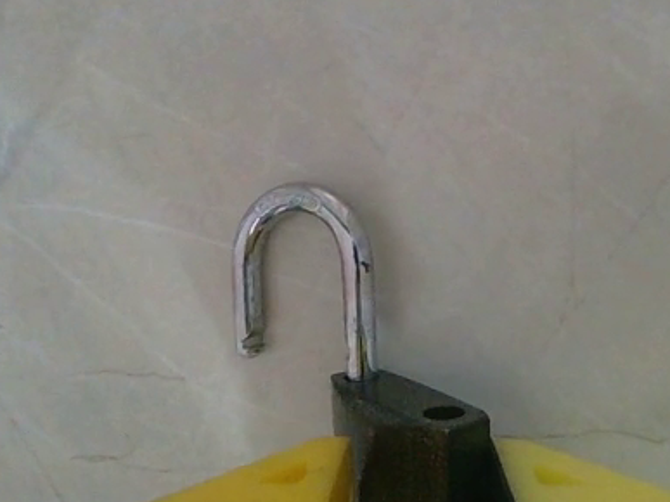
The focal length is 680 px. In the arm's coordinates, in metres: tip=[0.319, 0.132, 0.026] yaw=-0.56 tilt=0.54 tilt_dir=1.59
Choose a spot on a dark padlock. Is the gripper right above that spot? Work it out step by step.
Dark padlock: at (421, 478)
Where the gripper would land: (420, 475)
Error right in the image ~ 0.003 m
Error up in the image ~ 0.004 m
Image right, in the arm's axes = (cos(yaw), sin(yaw)) = (cos(-0.56), sin(-0.56)) = (0.847, -0.531)
Image up, in the arm's axes = (-sin(yaw), cos(yaw)) = (0.531, 0.847)
Move = error right * image right + error up * image up = 0.003 * (0.847, -0.531) + 0.004 * (0.531, 0.847) = (0.005, 0.002) m
New position = tip + move = (0.319, 0.132) + (0.005, 0.002) = (0.324, 0.134) m
Distance to move = sqrt(0.005**2 + 0.002**2) = 0.005 m
Lined up (within 0.02 m)? 0.005 < 0.02, so yes
